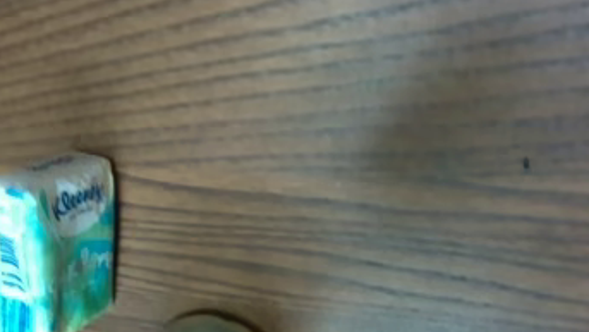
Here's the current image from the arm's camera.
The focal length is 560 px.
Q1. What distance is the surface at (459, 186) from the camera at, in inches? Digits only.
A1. 7.9

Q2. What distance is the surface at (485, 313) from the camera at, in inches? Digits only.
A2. 8.2

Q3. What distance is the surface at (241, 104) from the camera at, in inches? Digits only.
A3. 8.4

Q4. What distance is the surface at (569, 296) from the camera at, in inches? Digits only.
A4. 7.9

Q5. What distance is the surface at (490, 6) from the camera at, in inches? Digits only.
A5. 7.3

